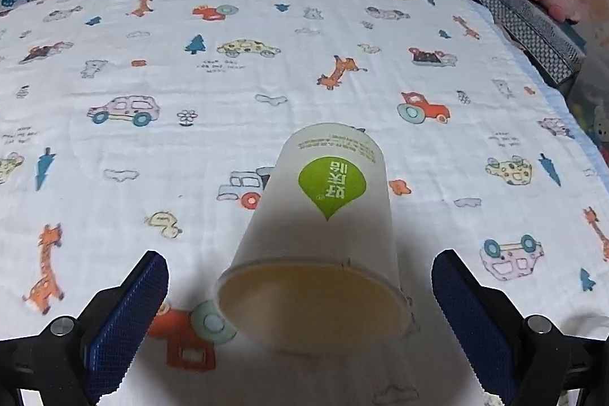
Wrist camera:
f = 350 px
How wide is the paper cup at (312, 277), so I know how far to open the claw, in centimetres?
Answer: 5.1
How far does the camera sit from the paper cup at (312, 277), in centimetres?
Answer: 9.2
